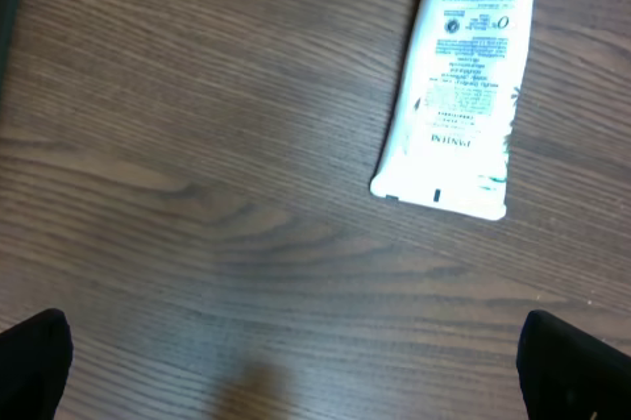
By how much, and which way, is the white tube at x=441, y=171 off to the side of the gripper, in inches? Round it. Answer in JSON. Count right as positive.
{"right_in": 3}

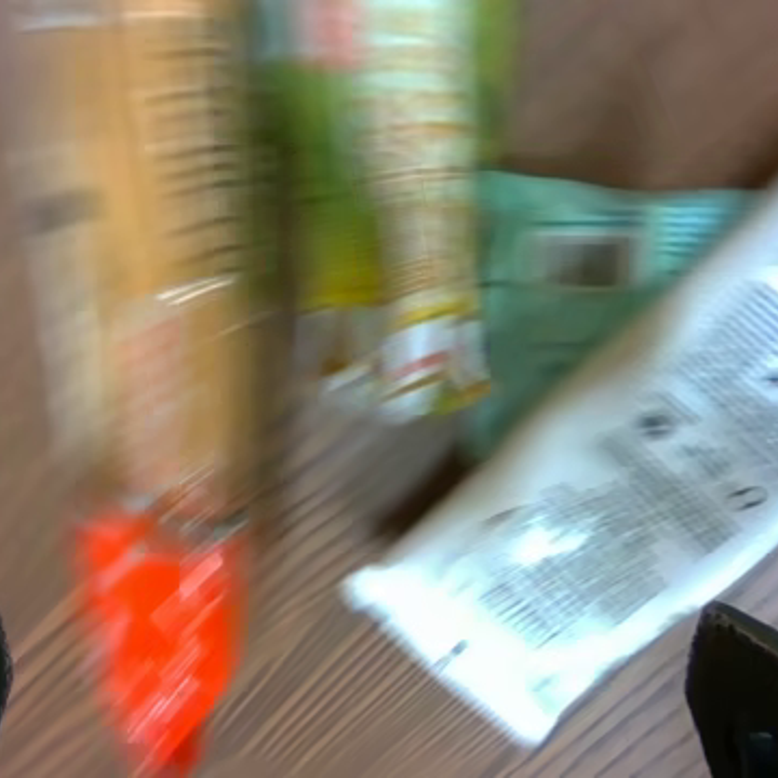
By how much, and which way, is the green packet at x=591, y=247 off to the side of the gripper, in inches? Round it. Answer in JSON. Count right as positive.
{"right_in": 3}

